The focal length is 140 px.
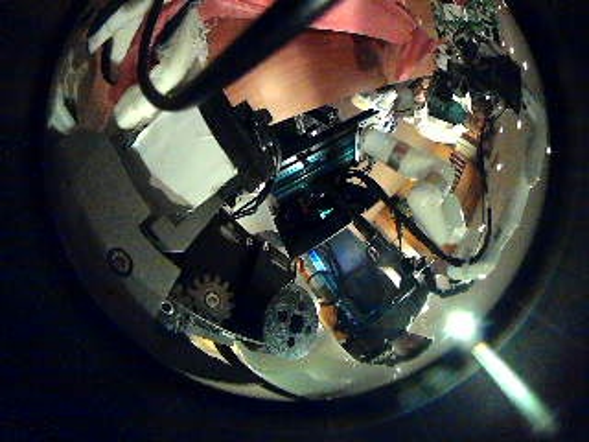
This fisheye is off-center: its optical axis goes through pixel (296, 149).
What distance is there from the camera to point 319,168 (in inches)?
17.26

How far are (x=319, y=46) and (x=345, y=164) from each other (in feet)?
1.300

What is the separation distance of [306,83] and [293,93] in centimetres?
3.0

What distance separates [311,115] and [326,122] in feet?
0.223

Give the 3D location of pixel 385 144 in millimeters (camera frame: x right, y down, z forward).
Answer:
(274, -14, 383)

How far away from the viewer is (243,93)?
0.199m

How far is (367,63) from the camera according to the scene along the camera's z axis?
269 mm

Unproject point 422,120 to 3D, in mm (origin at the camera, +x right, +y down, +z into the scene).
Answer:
(930, -211, 787)

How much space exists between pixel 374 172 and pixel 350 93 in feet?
7.488

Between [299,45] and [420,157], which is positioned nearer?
[299,45]

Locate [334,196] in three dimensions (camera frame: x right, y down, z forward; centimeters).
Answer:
(11.1, 14.0, 39.5)

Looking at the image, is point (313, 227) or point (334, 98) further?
point (313, 227)

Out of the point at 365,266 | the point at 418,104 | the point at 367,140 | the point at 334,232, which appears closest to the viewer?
the point at 334,232

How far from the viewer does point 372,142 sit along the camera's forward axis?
421 mm

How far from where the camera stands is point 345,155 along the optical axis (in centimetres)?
47.0

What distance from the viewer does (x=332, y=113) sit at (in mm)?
418

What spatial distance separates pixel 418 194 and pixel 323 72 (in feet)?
1.109

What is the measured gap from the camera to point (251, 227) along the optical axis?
270mm

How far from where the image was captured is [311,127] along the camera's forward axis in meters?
0.809

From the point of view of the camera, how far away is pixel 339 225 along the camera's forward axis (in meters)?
0.362

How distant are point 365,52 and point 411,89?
0.770 m

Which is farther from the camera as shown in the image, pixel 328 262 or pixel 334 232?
pixel 328 262

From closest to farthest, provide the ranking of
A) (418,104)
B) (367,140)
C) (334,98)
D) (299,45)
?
(299,45), (334,98), (367,140), (418,104)
